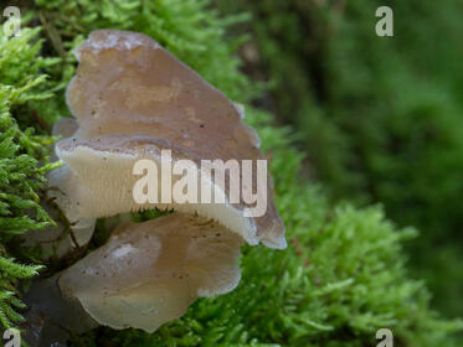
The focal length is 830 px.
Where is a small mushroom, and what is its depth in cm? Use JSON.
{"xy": [154, 272], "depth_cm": 16.9}
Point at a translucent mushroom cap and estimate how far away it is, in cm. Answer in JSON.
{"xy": [148, 124], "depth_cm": 16.7}
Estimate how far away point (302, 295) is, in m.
0.208
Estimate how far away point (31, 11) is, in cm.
21.0
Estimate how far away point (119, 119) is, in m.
0.169
